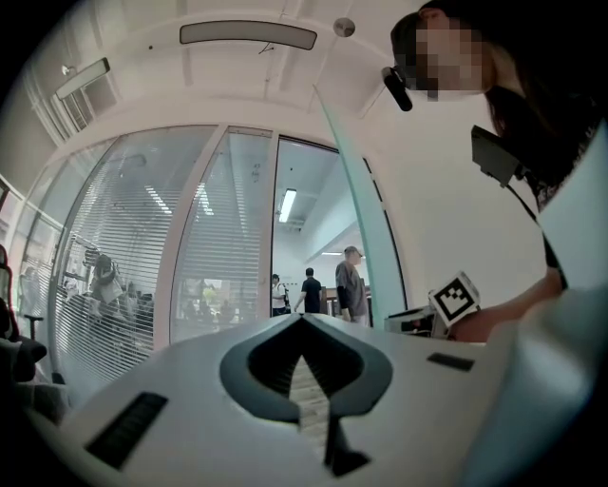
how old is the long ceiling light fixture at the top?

can't tell from the photo

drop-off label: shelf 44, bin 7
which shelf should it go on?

shelf 44

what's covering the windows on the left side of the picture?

horizontal blinds

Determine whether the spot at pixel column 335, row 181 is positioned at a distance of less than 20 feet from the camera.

yes

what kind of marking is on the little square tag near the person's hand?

a black and white blocky code pattern

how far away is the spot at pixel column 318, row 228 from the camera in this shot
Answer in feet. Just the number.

11.7

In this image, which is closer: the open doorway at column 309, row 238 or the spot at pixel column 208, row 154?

spot at pixel column 208, row 154

